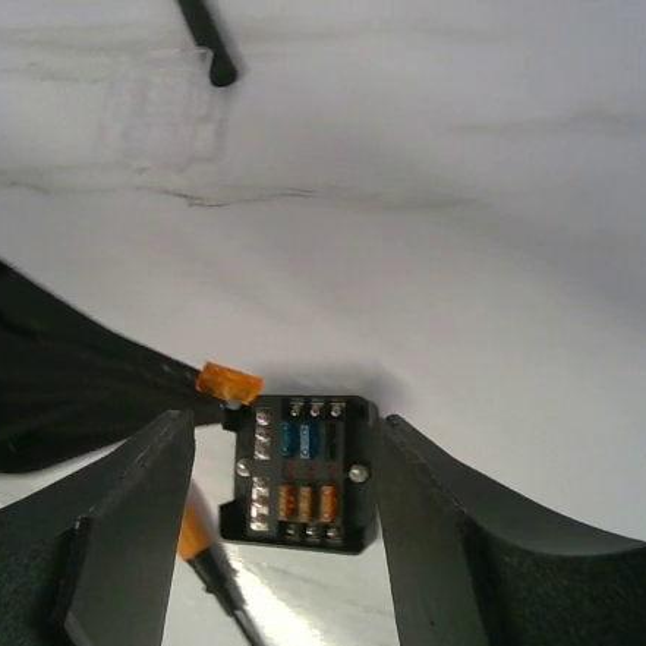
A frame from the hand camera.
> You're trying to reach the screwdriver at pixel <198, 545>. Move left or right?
To line up with the screwdriver at pixel <198, 545>, the gripper must shift left.
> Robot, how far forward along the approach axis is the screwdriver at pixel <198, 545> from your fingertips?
Depth-wise, along the approach, the screwdriver at pixel <198, 545> lies in front of the fingers by 5.7cm.
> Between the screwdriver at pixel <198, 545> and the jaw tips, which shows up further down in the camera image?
In the camera image, the screwdriver at pixel <198, 545> appears further down.
